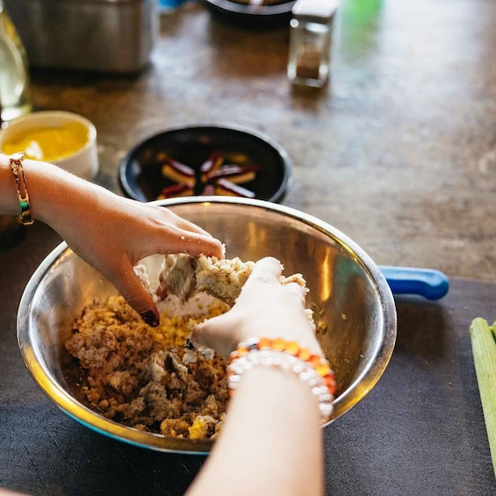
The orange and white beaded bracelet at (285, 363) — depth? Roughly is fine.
623 mm

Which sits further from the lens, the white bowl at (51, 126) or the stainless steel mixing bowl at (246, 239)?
the white bowl

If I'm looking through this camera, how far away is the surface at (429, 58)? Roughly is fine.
1270 mm

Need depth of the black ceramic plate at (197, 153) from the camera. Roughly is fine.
1054 mm

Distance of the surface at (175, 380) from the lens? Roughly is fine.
764 mm

